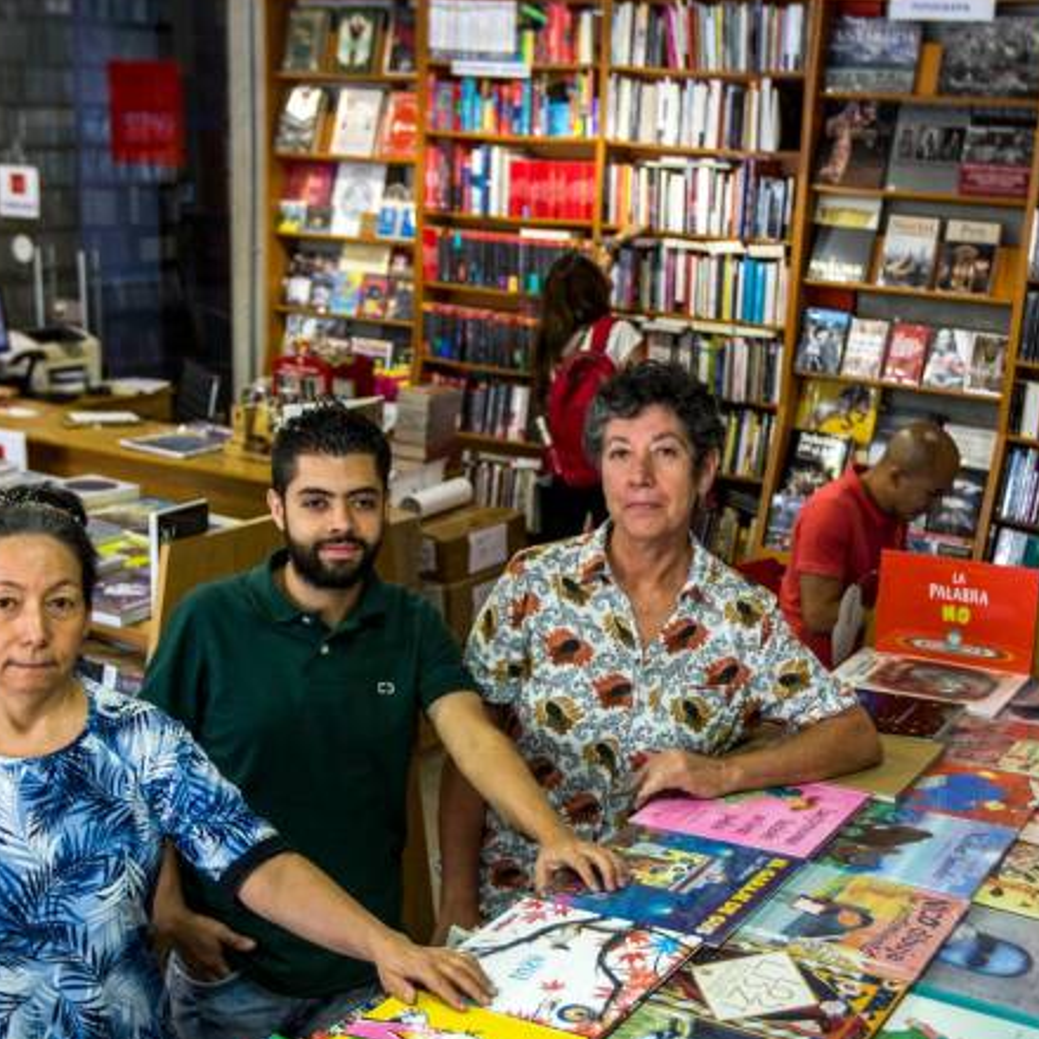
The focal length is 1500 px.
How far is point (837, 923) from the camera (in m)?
1.949
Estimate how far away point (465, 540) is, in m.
4.164
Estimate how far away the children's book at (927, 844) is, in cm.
218.4
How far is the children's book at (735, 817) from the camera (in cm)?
227.1
